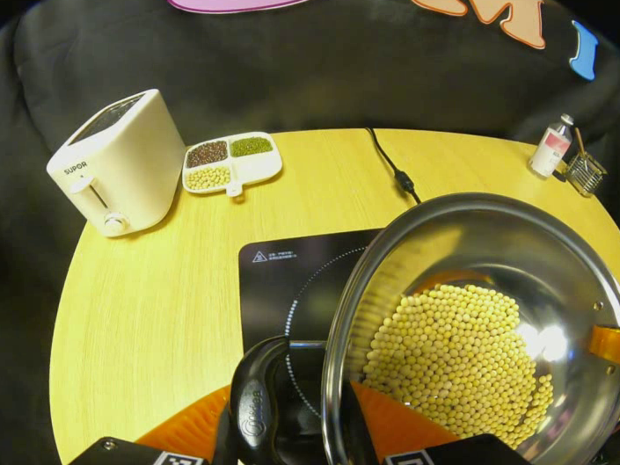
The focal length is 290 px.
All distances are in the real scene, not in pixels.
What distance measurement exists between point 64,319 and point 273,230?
313 mm

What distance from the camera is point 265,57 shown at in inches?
14.85

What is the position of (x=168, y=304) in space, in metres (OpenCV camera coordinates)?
(-0.154, 0.086, 0.269)

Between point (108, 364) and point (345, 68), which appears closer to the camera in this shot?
point (108, 364)

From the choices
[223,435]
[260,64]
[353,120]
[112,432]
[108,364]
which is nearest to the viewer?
[223,435]

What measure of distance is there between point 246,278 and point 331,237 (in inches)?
3.68

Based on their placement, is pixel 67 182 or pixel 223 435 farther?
pixel 67 182

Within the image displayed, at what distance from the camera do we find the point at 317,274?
24.8 cm

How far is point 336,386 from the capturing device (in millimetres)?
106

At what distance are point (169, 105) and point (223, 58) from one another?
5.42 inches

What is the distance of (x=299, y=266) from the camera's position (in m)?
0.254

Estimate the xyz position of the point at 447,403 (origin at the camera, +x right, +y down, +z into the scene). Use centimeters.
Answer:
(10.3, 13.4, 14.9)

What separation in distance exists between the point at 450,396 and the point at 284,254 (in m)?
0.202

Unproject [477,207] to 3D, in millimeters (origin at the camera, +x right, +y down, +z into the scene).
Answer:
(117, -24, 172)

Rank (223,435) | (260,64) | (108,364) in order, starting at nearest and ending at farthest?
1. (223,435)
2. (108,364)
3. (260,64)

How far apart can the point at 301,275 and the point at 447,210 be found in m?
0.140

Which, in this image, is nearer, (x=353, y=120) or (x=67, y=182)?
(x=67, y=182)

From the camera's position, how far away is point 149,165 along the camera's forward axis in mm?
307

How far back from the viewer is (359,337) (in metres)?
0.171

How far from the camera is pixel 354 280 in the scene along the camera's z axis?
0.450 feet

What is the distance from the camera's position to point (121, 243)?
0.328 m

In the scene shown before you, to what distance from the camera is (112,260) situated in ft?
1.012

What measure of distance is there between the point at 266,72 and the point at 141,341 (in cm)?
48.2
